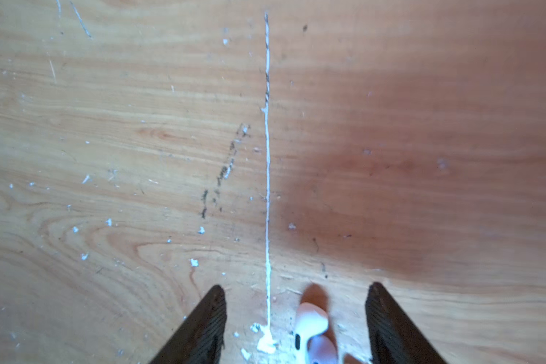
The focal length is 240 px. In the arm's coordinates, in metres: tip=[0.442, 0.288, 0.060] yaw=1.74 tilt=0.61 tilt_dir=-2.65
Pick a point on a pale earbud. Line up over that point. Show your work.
Pale earbud: at (323, 362)
Where the gripper would land: (310, 263)
Error right in the picture ≈ 0.009 m
Error up in the picture ≈ -0.039 m
Picture right, in the arm's axes = (cos(yaw), sin(yaw)) = (cos(1.74), sin(1.74)) = (-0.168, 0.986)
Picture up, in the arm's axes = (-sin(yaw), cos(yaw)) = (-0.986, -0.168)
Move = error right × picture right + error up × picture up = 0.009 × (-0.168, 0.986) + (-0.039) × (-0.986, -0.168) = (0.037, 0.015) m
Goal = tip + move = (0.442, 0.288) + (0.037, 0.015) = (0.479, 0.303) m
Length of the move = √(0.037² + 0.015²) = 0.040 m
Lined up before moving (within 0.02 m)? 0.040 ≥ 0.02, so no
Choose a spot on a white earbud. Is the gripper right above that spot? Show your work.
White earbud: at (311, 317)
Where the gripper would land: (310, 263)
Error right in the picture ≈ 0.002 m
Error up in the picture ≈ -0.023 m
Picture right, in the arm's axes = (cos(yaw), sin(yaw)) = (cos(1.74), sin(1.74)) = (-0.168, 0.986)
Picture up, in the arm's axes = (-sin(yaw), cos(yaw)) = (-0.986, -0.168)
Move = error right × picture right + error up × picture up = 0.002 × (-0.168, 0.986) + (-0.023) × (-0.986, -0.168) = (0.022, 0.006) m
Goal = tip + move = (0.442, 0.288) + (0.022, 0.006) = (0.464, 0.294) m
Length of the move = √(0.022² + 0.006²) = 0.023 m
Lined up (within 0.02 m)? 0.023 ≥ 0.02, so no
